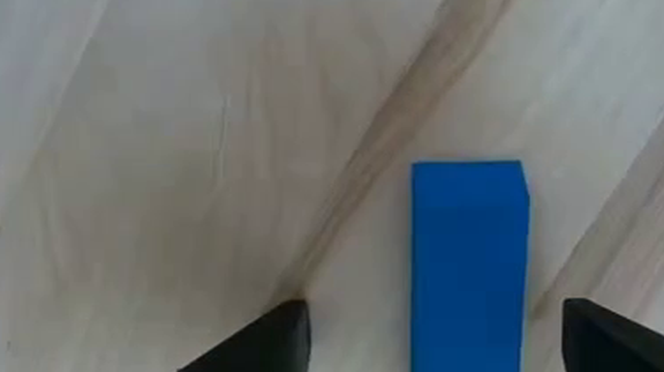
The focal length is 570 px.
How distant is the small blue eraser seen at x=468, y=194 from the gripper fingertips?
26 millimeters.
